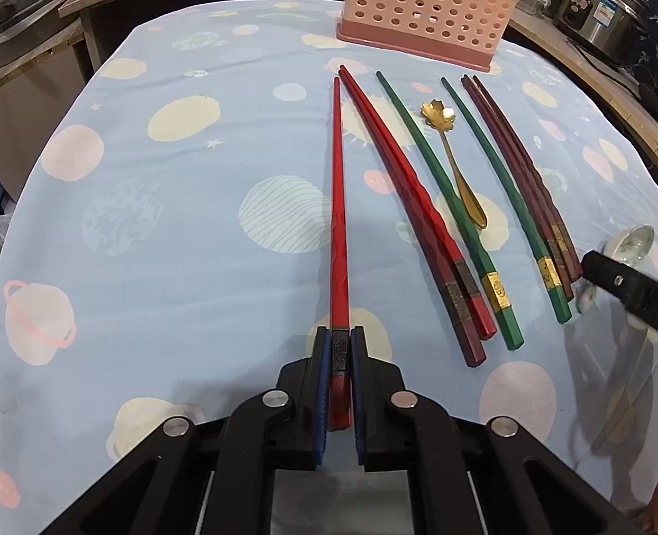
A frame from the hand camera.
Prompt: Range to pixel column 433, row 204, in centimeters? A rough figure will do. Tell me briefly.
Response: About 17 cm.

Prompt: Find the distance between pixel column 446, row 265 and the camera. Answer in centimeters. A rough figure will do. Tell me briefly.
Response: Approximately 15 cm.

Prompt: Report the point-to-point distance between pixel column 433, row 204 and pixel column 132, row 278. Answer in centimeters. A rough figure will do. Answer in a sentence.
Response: I'd say 16 cm.

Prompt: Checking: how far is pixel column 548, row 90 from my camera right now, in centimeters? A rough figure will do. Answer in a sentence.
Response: It's roughly 31 cm from the lens.

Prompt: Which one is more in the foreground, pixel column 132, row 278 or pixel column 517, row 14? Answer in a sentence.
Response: The nearer one is pixel column 132, row 278.

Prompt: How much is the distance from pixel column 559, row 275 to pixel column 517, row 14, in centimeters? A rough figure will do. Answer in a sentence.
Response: I get 72 cm.

